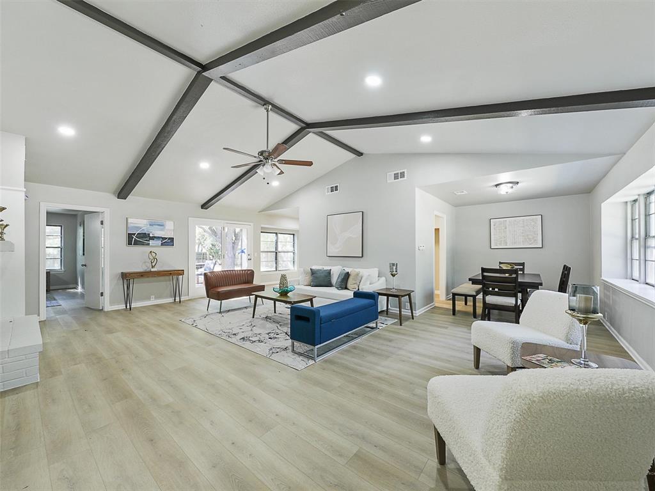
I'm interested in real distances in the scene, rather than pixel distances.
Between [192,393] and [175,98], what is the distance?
11.9 feet

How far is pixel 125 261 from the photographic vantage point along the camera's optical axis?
20.3 feet

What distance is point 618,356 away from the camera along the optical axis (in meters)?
3.37

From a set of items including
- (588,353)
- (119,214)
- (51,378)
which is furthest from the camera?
(119,214)

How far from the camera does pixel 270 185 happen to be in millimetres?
7148

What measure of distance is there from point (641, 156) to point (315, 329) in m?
3.88

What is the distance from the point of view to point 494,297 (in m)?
4.80

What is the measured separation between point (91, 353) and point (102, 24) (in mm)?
3565

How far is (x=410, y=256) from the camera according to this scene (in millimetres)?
5492

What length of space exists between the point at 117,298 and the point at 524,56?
24.9 feet

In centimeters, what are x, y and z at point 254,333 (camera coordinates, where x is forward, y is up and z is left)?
(426, -131, 109)

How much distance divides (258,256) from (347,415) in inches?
280

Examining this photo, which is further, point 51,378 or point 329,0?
point 51,378

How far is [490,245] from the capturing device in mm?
6793

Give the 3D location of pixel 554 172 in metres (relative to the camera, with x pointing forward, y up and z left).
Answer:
(4.27, 1.09, -3.40)

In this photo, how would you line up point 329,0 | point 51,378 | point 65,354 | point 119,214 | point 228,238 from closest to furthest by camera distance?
point 329,0
point 51,378
point 65,354
point 119,214
point 228,238

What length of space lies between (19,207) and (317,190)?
5.23m

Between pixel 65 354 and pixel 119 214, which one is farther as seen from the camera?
pixel 119 214

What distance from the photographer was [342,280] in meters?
5.82

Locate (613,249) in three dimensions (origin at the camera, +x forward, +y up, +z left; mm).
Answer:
(4484, -55, -4488)

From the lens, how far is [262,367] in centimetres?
305

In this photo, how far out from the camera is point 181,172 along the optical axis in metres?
5.75
